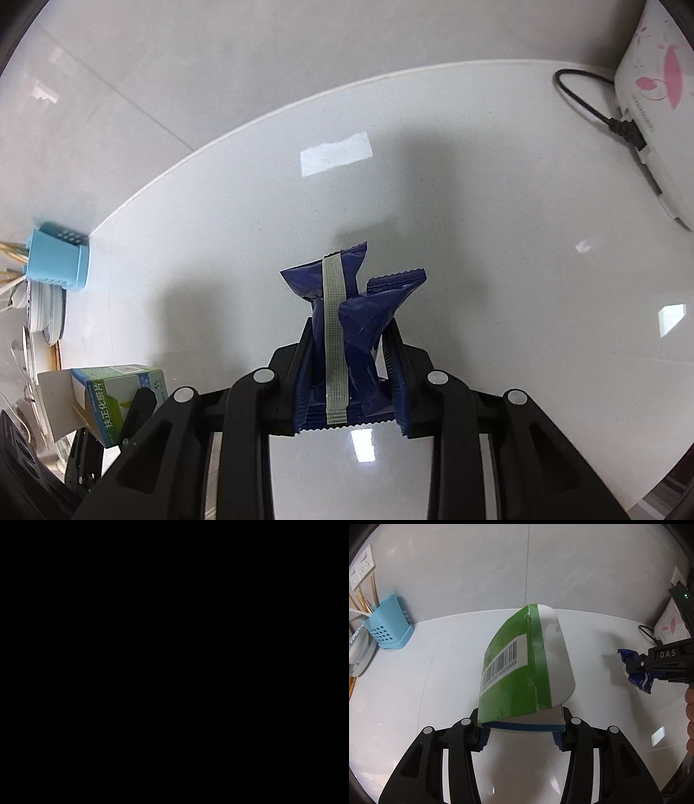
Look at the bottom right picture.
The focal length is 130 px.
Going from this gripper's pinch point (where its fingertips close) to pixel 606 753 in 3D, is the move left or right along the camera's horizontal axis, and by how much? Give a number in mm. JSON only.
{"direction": "right", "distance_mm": 49}

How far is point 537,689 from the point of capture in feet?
0.167

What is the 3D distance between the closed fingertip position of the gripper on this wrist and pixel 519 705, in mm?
82

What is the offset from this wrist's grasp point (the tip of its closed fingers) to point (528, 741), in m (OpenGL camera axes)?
(0.010, -0.066, -0.025)

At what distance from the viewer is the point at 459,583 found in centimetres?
22.6

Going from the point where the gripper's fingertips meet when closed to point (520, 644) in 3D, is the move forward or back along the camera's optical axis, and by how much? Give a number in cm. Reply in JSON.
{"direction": "back", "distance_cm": 6.5}

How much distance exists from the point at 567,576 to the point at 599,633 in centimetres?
15.4

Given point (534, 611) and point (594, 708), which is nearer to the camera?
point (534, 611)

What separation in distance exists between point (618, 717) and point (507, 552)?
0.360 meters

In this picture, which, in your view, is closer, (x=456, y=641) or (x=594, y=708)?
(x=594, y=708)

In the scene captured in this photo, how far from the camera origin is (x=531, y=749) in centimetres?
15.0

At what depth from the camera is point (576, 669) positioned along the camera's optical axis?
0.714 ft

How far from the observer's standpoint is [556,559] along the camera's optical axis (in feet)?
0.652

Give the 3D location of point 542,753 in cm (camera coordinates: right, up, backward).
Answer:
(2.9, -11.7, -14.6)

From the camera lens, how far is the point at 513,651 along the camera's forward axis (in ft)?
0.218

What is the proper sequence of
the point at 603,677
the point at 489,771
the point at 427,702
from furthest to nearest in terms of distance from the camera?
the point at 603,677 > the point at 427,702 > the point at 489,771

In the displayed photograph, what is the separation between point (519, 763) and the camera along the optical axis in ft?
0.456

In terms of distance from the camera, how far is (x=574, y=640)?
255mm

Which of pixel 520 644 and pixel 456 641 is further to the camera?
pixel 456 641

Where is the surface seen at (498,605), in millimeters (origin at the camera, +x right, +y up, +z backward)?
(-53, 144, -292)

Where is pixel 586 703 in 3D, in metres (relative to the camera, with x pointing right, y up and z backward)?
(0.104, -0.059, -0.185)

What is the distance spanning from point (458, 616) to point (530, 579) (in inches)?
7.58

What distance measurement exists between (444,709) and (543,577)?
0.313 meters

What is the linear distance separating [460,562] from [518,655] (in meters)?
0.264

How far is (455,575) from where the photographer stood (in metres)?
0.208

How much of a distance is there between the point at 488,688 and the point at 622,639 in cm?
35.9

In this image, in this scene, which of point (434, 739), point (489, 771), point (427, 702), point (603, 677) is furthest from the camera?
point (603, 677)
